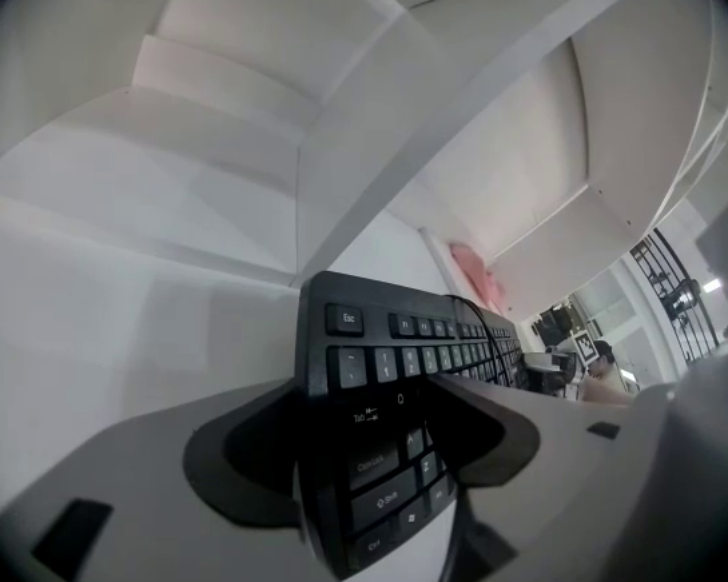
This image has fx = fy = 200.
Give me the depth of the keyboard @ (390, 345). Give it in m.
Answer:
The camera is 0.108 m from the keyboard @ (390, 345).
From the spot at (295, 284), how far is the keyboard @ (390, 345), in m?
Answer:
My estimate is 0.084 m.
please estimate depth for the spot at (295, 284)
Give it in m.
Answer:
Roughly 0.148 m.
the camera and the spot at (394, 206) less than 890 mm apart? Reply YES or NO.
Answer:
YES
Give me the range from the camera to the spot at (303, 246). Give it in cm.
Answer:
Around 15.0 cm.
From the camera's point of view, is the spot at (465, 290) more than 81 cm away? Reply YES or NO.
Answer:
NO
